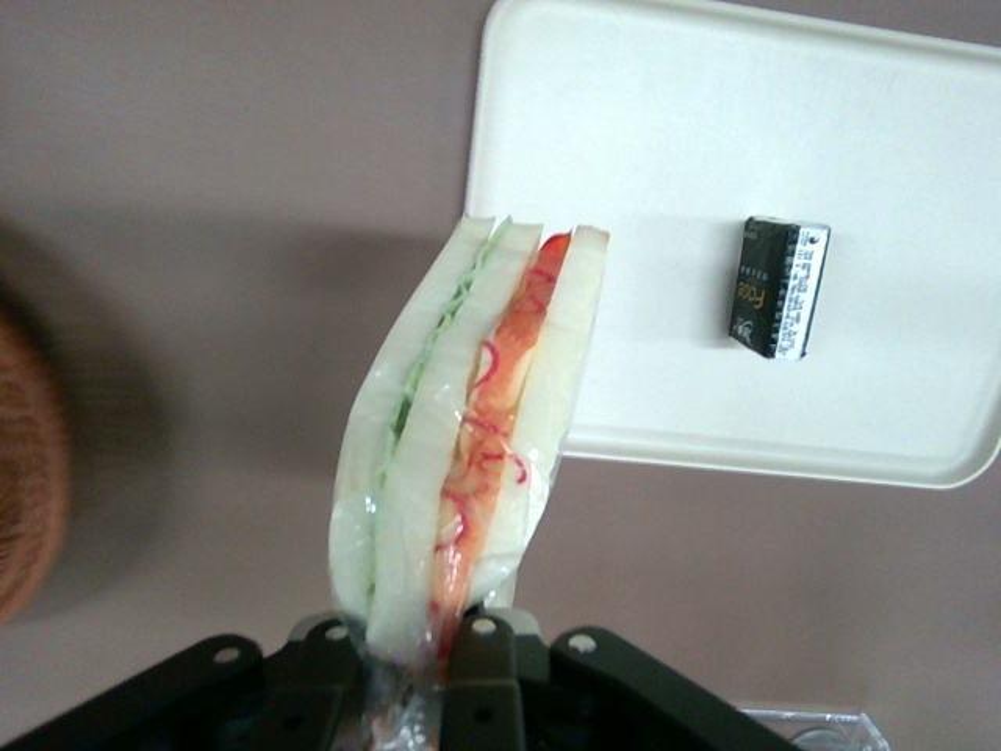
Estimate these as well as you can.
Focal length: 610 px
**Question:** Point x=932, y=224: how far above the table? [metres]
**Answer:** 0.000 meters

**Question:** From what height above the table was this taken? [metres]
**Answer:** 0.367 meters

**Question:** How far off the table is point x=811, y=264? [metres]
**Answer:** 0.056 meters

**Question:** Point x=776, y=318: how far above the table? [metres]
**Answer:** 0.055 meters

